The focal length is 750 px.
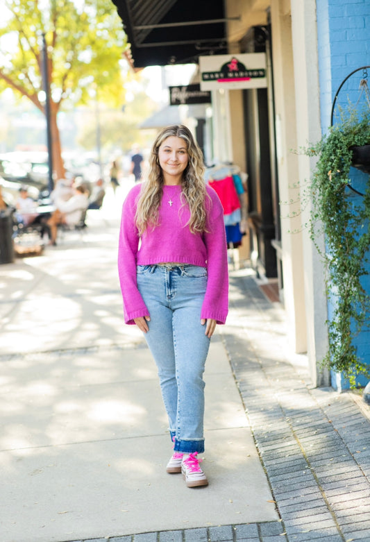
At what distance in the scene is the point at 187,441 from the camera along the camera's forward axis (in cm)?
404

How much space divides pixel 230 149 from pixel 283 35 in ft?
17.9

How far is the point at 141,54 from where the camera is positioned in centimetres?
1095

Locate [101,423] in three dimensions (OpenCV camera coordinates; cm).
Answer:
(-57, 103, 508)

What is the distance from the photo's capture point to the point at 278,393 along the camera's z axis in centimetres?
542

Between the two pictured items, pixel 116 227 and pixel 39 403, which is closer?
pixel 39 403

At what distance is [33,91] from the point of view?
2234 centimetres

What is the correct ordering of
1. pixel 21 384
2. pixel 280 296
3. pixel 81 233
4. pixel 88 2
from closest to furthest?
pixel 21 384
pixel 280 296
pixel 81 233
pixel 88 2

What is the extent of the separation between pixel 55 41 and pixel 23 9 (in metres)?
1.28

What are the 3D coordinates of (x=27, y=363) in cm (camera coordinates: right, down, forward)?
(-142, 83, 677)

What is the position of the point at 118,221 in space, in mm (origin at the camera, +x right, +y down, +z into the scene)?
(-1908, -1411, 21500)

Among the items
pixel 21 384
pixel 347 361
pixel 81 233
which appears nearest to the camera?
pixel 347 361

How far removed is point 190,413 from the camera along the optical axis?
401cm

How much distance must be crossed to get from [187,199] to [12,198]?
61.2 ft

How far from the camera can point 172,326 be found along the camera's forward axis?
4059mm

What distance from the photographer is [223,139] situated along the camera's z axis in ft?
44.4

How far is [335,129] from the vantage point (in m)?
4.64

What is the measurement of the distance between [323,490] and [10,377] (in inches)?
130

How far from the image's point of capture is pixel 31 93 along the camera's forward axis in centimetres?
2255

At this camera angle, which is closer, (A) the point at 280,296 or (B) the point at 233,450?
(B) the point at 233,450

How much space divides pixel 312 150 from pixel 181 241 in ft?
4.33

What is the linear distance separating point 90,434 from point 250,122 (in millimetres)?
7046
